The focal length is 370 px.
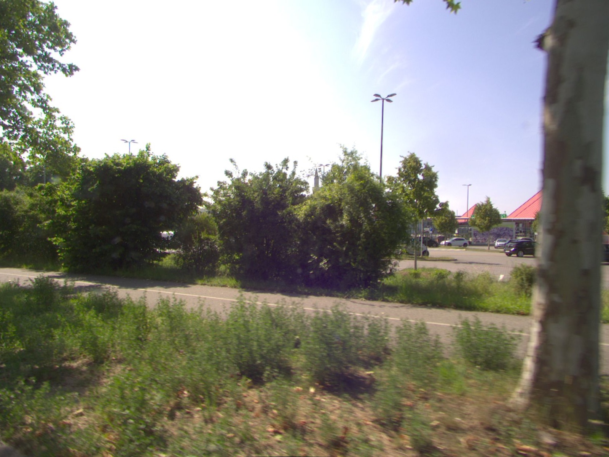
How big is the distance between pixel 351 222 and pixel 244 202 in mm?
3770

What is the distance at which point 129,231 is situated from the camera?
1468 centimetres

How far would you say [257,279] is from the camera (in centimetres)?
1220

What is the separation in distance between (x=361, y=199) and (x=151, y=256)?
33.9ft

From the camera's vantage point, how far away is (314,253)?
10815 millimetres

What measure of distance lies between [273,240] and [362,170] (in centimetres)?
354

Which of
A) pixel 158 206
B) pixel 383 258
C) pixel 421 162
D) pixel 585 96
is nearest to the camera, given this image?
pixel 585 96

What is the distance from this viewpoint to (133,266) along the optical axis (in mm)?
15188

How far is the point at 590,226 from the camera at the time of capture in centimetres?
246

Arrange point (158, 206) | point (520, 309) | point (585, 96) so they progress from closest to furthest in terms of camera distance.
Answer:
point (585, 96)
point (520, 309)
point (158, 206)

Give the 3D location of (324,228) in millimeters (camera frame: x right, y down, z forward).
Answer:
(566, -9, 11020)

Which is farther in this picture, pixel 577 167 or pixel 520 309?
pixel 520 309

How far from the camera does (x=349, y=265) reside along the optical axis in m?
10.5

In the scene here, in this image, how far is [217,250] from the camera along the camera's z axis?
14620 mm

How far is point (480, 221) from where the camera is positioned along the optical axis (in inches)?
1795

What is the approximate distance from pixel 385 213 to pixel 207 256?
708 centimetres

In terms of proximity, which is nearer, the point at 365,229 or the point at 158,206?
the point at 365,229

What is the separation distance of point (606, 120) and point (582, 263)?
0.87 meters

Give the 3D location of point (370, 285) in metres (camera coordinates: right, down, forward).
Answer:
(1.83, 1.52, 10.41)

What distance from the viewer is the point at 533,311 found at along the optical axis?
7.70 metres

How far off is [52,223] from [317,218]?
12.0m

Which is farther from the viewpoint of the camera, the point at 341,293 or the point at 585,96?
the point at 341,293

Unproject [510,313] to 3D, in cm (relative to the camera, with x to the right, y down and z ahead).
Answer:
(418, 166, 777)
